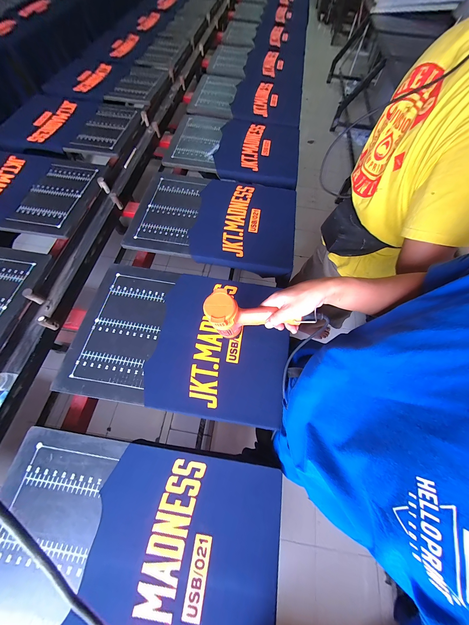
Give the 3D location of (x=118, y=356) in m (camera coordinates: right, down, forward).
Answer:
(-0.317, 0.121, 0.570)

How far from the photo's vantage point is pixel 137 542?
0.424 m

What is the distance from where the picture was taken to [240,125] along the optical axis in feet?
3.694

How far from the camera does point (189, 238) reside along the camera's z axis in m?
0.758

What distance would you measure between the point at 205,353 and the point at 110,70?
6.384ft

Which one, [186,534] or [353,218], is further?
[353,218]

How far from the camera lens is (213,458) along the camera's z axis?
48.3cm

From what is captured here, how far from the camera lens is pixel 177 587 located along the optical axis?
405 millimetres

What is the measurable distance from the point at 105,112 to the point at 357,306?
1.610 metres

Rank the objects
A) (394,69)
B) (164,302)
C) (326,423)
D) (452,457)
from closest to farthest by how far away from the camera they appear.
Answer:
1. (452,457)
2. (326,423)
3. (164,302)
4. (394,69)

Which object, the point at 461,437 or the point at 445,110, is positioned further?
the point at 445,110

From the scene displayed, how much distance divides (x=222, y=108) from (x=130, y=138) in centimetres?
56.4

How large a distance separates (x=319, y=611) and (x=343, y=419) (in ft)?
4.893

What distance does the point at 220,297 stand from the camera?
0.390 meters

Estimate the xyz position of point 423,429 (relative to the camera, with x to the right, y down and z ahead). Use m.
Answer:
(0.179, 0.111, 0.198)

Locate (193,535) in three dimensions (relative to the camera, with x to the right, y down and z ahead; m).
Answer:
(-0.085, 0.463, 0.432)

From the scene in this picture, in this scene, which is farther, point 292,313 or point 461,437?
point 292,313

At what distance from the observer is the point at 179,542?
42.7 cm

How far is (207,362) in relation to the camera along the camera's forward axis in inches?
22.54

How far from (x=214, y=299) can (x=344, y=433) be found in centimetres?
29.2

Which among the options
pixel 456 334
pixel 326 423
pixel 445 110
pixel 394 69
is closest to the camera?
pixel 456 334

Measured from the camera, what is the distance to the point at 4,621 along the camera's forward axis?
1.369 feet

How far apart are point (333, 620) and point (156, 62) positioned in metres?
3.296
